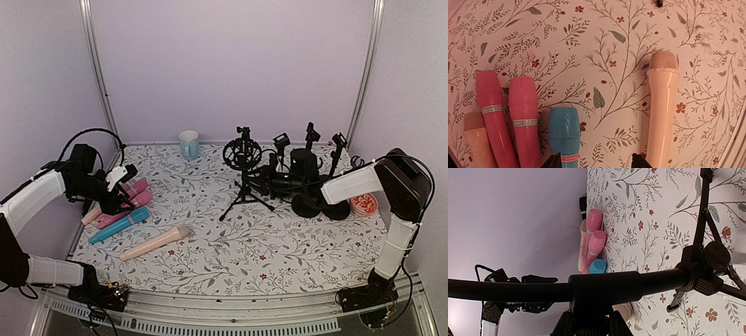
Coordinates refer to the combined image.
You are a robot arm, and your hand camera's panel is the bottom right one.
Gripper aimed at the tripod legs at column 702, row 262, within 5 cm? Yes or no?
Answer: No.
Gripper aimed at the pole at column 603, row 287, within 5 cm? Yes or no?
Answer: Yes.
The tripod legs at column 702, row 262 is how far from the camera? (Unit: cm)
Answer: That's 11 cm.
